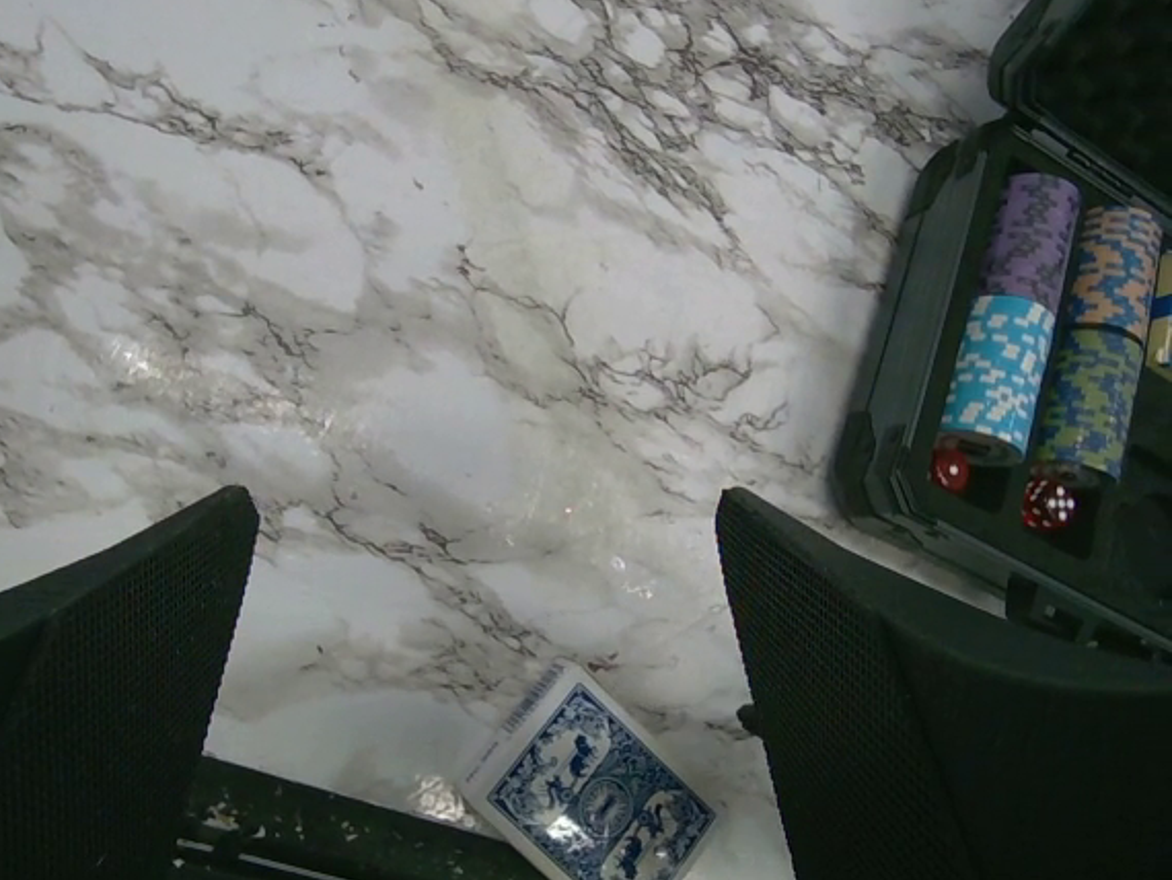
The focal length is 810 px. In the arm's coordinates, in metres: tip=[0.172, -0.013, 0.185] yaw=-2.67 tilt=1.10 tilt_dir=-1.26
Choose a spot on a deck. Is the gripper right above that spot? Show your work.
Deck: at (589, 796)
Spot straight below the gripper: (365, 537)
Offset right in the image ≈ 0.086 m
Offset up in the image ≈ -0.098 m
Image right, in the arm's axes = (cos(yaw), sin(yaw)) = (cos(-2.67), sin(-2.67)) = (-0.891, -0.454)
Image up, in the arm's axes = (-sin(yaw), cos(yaw)) = (0.454, -0.891)
Move = offset right · image right + offset up · image up = 0.086 · (-0.891, -0.454) + (-0.098) · (0.454, -0.891) = (-0.121, 0.048) m
New position = tip + move = (0.172, -0.013) + (-0.121, 0.048) = (0.051, 0.035) m
Length of the move = √((-0.121)² + 0.048²) = 0.130 m
Lined up (within 0.02 m)? 0.130 ≥ 0.02, so no
